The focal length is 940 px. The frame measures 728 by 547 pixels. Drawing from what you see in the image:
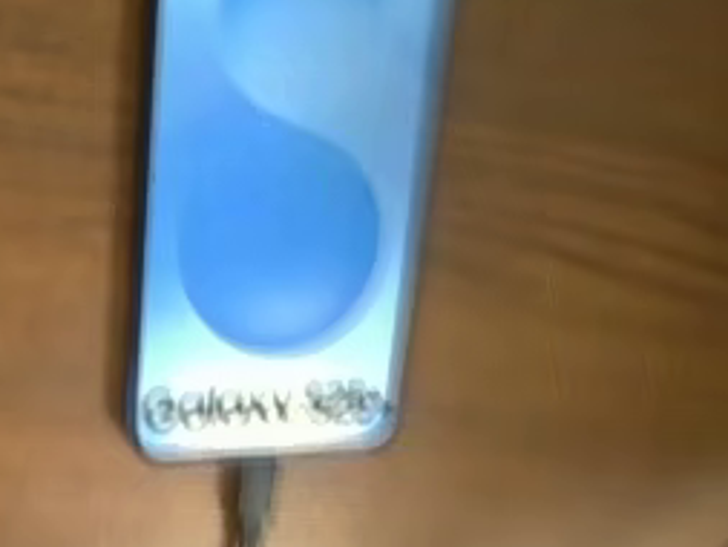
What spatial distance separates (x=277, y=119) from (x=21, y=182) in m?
0.06

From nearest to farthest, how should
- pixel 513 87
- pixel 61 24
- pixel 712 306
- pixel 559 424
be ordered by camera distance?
1. pixel 61 24
2. pixel 513 87
3. pixel 559 424
4. pixel 712 306

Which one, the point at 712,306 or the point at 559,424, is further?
the point at 712,306

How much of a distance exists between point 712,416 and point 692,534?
0.04 metres

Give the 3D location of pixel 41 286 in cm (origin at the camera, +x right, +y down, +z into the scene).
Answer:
(-7.5, 0.3, 21.1)

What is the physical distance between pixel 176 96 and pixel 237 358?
2.56 inches

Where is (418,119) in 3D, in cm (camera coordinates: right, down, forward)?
(1.2, -3.8, 24.4)

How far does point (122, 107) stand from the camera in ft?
0.70

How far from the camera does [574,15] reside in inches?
10.73

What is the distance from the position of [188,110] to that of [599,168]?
0.13 meters

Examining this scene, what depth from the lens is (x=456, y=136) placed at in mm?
261

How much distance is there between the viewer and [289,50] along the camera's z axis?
0.734ft

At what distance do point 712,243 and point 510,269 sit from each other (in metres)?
0.07

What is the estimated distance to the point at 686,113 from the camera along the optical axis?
11.80 inches

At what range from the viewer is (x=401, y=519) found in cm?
27.8

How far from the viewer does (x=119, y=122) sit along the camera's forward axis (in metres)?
0.21

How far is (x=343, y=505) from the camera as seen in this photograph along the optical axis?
0.874 ft

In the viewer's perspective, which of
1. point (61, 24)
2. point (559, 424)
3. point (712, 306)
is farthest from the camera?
point (712, 306)

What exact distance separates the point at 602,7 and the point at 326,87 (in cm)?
9.0

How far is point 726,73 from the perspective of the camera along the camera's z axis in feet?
1.00

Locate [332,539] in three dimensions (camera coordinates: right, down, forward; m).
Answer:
(-0.009, 0.077, 0.267)

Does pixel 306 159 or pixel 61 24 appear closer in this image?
pixel 61 24
